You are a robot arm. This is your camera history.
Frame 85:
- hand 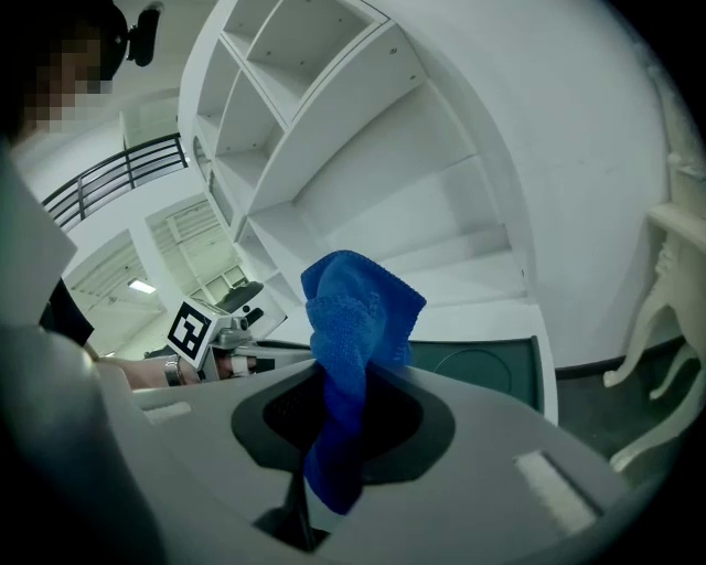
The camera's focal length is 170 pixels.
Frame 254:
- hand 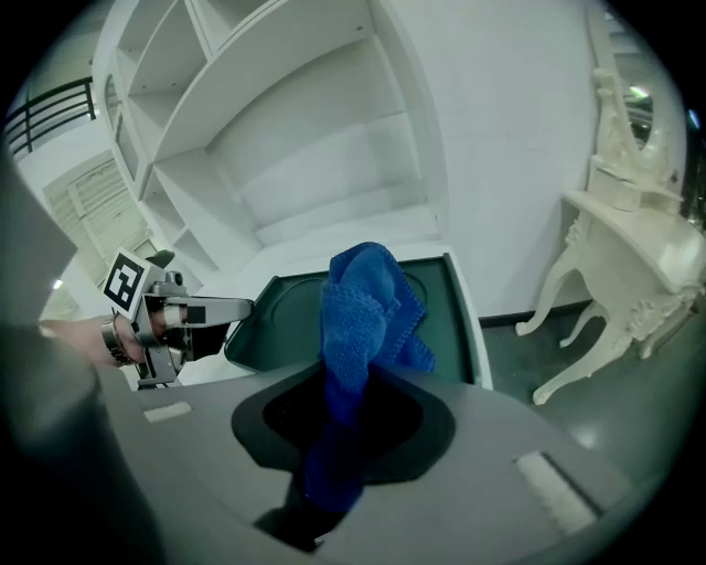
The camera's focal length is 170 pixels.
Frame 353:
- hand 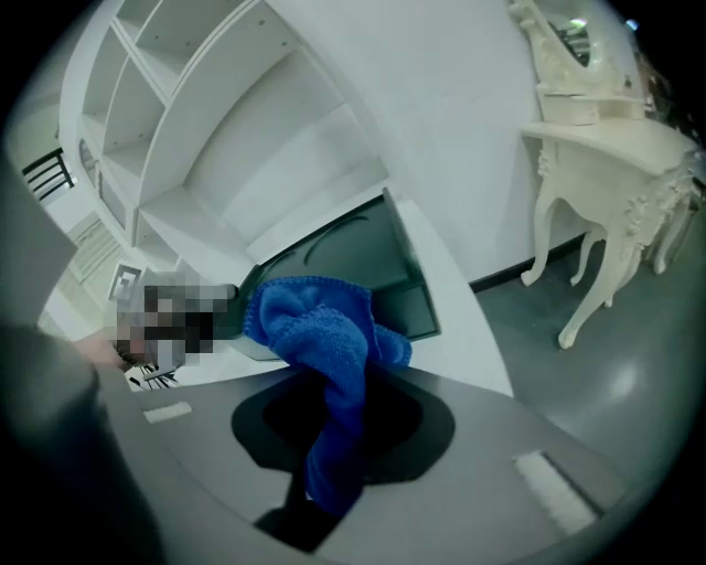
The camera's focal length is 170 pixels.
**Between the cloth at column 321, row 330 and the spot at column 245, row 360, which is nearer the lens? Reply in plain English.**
Between the spot at column 245, row 360 and the cloth at column 321, row 330, the one that comes first in depth is the cloth at column 321, row 330.

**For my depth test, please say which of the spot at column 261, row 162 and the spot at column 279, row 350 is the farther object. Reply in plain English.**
Comparing how far the spot at column 261, row 162 and the spot at column 279, row 350 are from the camera, the farther is the spot at column 261, row 162.

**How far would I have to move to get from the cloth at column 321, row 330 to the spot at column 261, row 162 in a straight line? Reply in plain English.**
Going straight from the cloth at column 321, row 330 to the spot at column 261, row 162 covers 65 cm.

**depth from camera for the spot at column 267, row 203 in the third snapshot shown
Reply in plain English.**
The depth at the spot at column 267, row 203 in the third snapshot shown is 58 cm.

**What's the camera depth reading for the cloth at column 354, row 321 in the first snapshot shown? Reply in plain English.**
The z-distance from the camera to the cloth at column 354, row 321 in the first snapshot shown is 9 cm.

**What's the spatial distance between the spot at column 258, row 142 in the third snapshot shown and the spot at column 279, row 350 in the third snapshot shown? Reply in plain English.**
The actual distance between the spot at column 258, row 142 in the third snapshot shown and the spot at column 279, row 350 in the third snapshot shown is close to 66 cm.

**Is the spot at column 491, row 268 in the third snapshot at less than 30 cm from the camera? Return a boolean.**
False

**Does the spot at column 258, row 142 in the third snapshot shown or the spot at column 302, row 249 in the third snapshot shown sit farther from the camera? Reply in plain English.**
Checking the spot at column 258, row 142 in the third snapshot shown against the spot at column 302, row 249 in the third snapshot shown, the farther from the camera turns out to be the spot at column 258, row 142 in the third snapshot shown.

